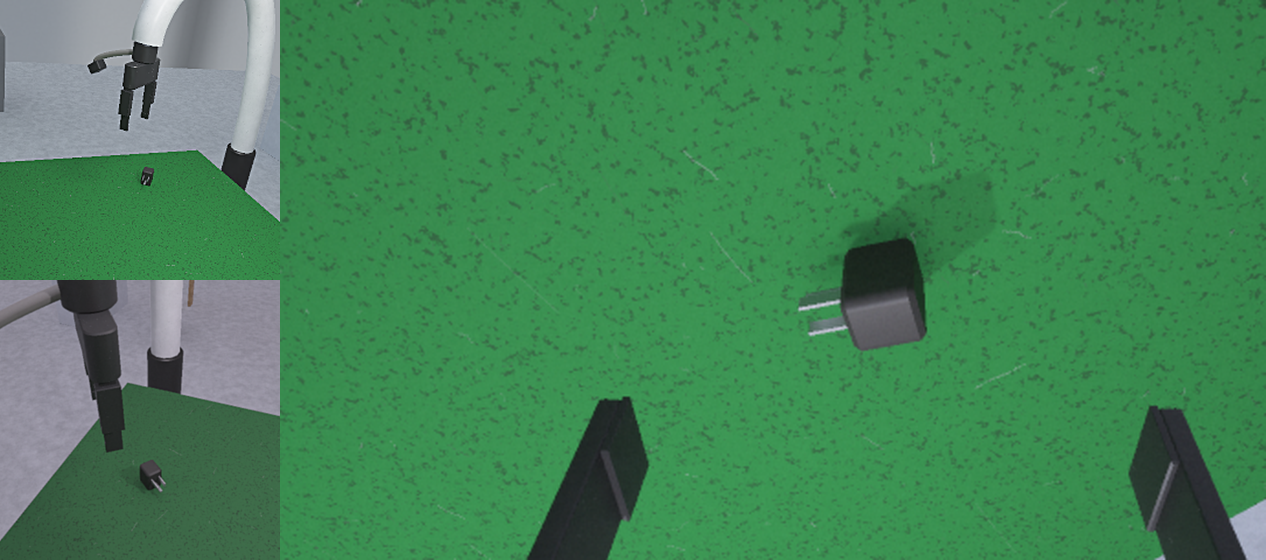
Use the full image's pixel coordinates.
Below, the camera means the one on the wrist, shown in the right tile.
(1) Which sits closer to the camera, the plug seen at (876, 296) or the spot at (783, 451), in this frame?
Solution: The plug seen at (876, 296).
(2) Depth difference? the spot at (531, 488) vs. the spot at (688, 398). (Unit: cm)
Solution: 5.7 centimeters.
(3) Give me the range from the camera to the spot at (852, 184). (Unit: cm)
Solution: 27.2 centimeters.
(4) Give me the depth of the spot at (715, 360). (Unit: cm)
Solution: 33.7 centimeters.
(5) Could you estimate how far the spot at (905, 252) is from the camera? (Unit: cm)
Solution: 27.1 centimeters.
